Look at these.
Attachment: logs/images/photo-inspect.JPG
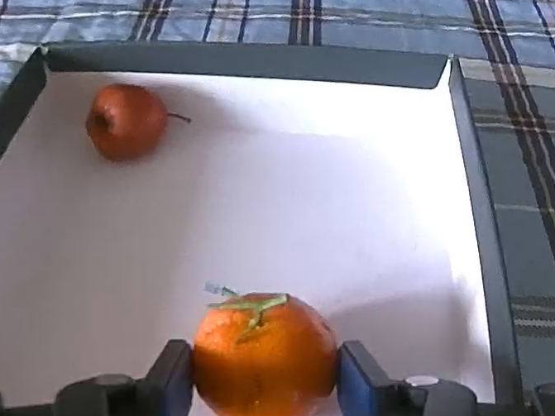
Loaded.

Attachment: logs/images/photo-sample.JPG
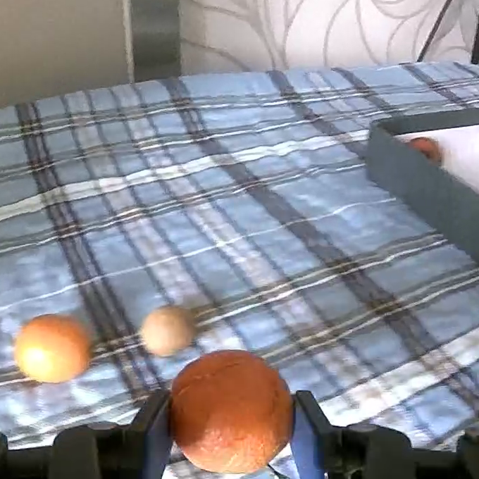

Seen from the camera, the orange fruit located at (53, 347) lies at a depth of twenty-one centimetres.
